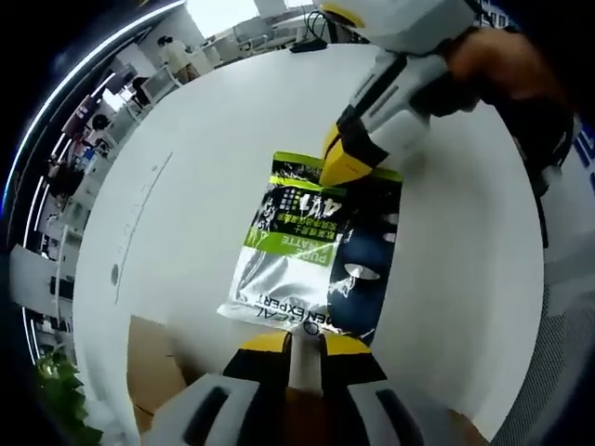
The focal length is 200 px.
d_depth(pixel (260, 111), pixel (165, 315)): 7 cm
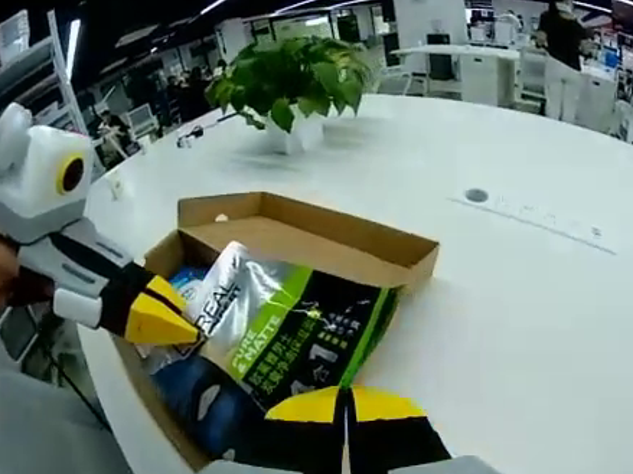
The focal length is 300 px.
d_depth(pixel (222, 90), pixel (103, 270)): 46 cm
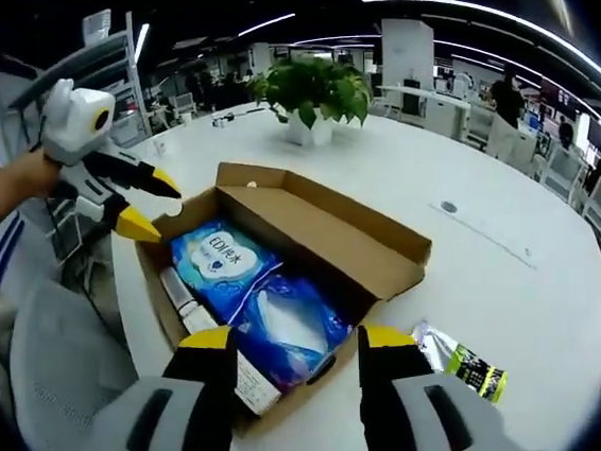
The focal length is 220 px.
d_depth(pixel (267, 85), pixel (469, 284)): 30 cm
